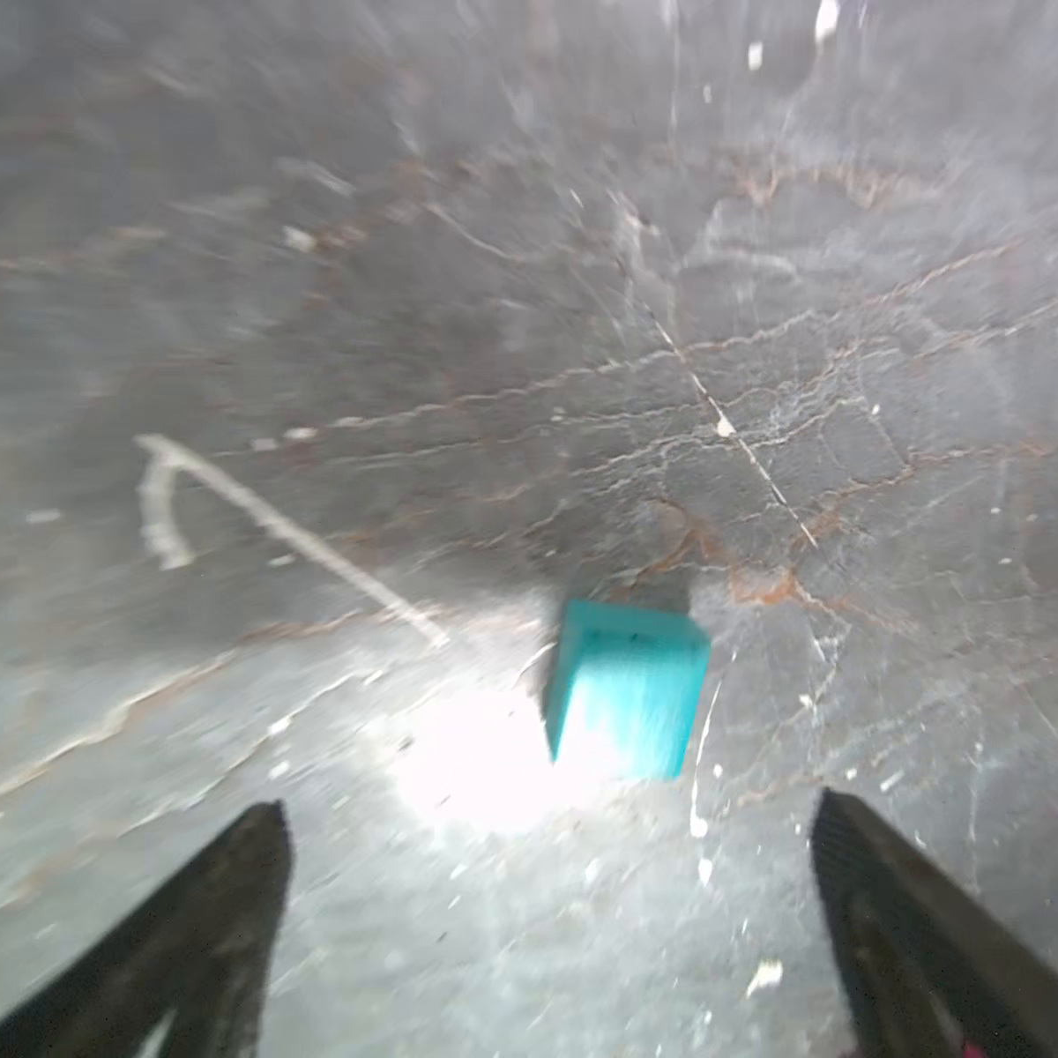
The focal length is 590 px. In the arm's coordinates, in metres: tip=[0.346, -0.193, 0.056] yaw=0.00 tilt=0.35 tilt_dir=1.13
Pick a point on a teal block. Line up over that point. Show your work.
Teal block: pixel (633, 655)
Going straight down, the gripper lands at: (523, 708)
Gap right in the picture ≈ 0.021 m
Gap up in the picture ≈ 0.018 m
Picture right, in the arm's axes = (cos(yaw), sin(yaw)) = (cos(0.00), sin(0.00)) = (1.000, 0.000)
Picture up, in the arm's axes = (-sin(yaw), cos(yaw)) = (0.000, 1.000)
Move = gap right · picture right + gap up · picture up = 0.021 · (1.000, 0.000) + 0.018 · (0.000, 1.000) = (0.021, 0.018) m
Target = tip + move = (0.346, -0.193) + (0.021, 0.018) = (0.367, -0.175) m
Length of the move = √(0.021² + 0.018²) = 0.028 m
Already lined up (within 0.02 m)? 0.028 ≥ 0.02, so no
